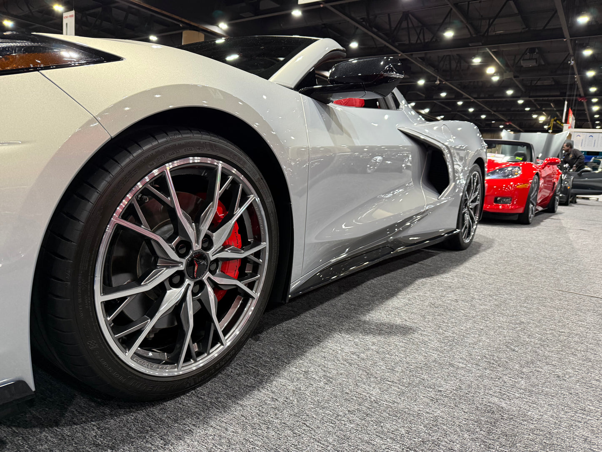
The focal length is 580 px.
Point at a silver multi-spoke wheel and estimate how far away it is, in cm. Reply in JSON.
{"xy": [181, 266], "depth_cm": 137.5}
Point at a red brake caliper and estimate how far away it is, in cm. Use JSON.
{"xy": [231, 242], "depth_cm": 159.1}
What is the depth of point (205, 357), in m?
1.460
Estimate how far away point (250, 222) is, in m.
1.573
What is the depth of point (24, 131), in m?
1.092
